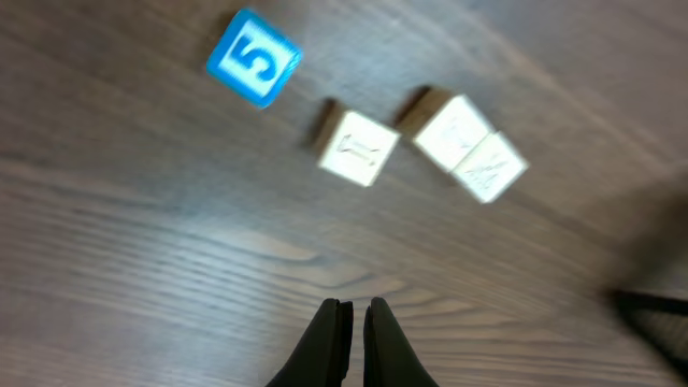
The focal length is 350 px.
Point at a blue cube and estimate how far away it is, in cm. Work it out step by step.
Position in the image: (254, 59)
Edge pixels: (223, 37), (286, 81)
Apparent size = sqrt((286 - 223)^2 + (81 - 37)^2) = 77 px
True size ≈ 3.0 cm
Distance from the camera = focal length * true size / apparent size = 350 * 3.0 / 77 = 13.6 cm
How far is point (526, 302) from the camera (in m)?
0.273
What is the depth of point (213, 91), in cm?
17.3
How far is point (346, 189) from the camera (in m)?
0.207
